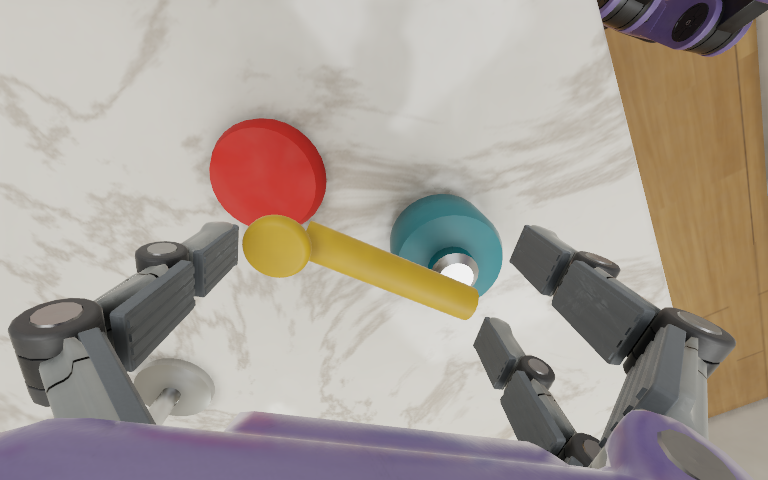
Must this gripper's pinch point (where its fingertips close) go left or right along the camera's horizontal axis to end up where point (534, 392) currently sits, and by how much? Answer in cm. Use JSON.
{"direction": "right", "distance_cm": 6.4}

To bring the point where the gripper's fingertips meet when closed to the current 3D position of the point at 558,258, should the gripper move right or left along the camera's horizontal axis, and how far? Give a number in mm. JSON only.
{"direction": "right", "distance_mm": 72}

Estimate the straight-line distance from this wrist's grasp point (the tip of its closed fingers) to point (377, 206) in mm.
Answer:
147

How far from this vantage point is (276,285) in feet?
1.045

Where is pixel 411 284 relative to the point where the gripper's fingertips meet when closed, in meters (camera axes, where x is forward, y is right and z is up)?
(0.040, 0.022, -0.014)

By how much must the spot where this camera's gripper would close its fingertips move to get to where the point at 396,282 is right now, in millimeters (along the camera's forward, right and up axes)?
(39, 13, -13)

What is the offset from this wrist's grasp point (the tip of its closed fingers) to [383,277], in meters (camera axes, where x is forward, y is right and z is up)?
(0.037, 0.005, -0.009)

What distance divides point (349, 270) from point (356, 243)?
1.7 centimetres

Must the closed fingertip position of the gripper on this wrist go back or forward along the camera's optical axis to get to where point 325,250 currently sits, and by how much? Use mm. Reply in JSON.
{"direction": "forward", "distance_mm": 28}

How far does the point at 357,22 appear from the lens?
22.6 centimetres

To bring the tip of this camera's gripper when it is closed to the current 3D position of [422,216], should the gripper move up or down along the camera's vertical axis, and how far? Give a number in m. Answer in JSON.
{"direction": "up", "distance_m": 0.033}

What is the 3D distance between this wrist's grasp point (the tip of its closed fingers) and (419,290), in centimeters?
5.3

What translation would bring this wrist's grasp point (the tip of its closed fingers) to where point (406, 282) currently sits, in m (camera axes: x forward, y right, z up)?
(0.039, 0.019, -0.013)

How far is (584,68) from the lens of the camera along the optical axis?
243mm

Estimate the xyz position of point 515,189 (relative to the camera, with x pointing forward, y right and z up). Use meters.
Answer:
(0.283, 0.126, 0.048)

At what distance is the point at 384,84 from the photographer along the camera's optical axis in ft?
0.799

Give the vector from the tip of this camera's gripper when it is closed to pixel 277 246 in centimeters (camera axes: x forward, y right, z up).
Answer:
(0.9, -5.1, 1.0)

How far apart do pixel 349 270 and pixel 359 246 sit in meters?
0.016

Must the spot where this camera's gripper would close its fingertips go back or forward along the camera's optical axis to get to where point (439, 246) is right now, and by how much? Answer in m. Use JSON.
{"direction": "forward", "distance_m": 0.100}

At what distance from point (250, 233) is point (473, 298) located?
142 millimetres
